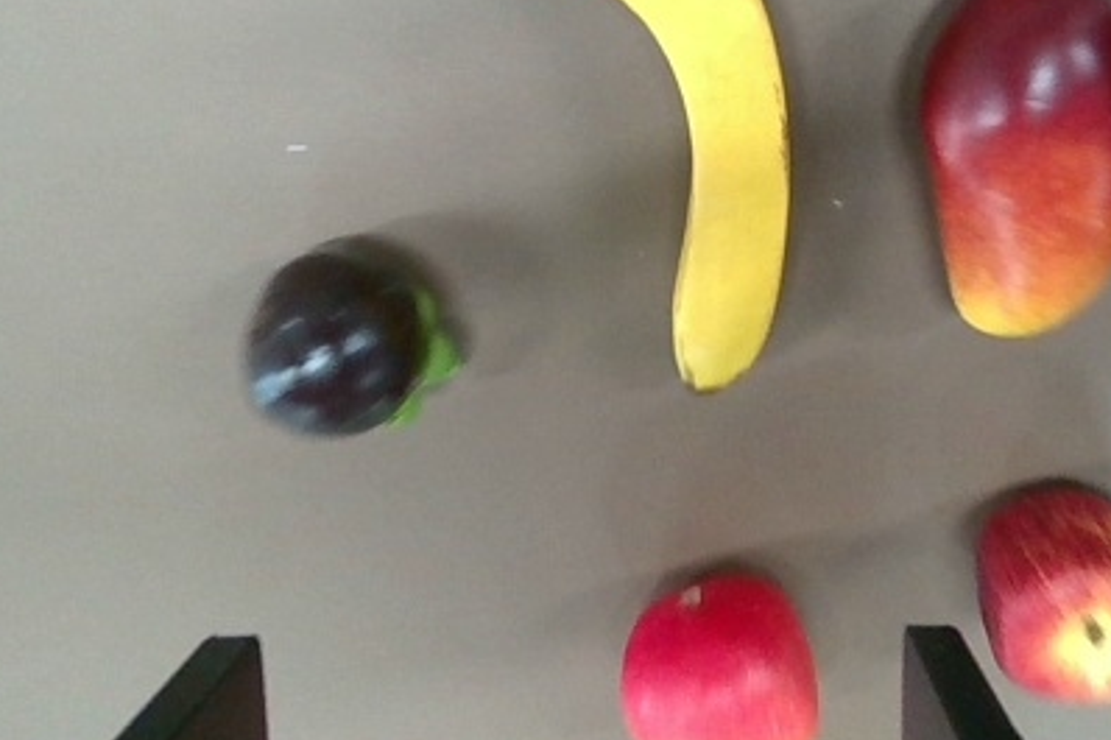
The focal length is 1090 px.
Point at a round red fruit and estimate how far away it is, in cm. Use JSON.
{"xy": [721, 685], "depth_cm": 38.7}
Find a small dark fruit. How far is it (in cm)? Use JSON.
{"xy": [339, 344], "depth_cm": 34.7}
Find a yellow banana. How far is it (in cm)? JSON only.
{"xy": [721, 99], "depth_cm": 32.9}
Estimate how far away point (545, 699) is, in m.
0.471
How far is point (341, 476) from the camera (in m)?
0.424
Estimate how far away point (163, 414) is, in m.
0.414
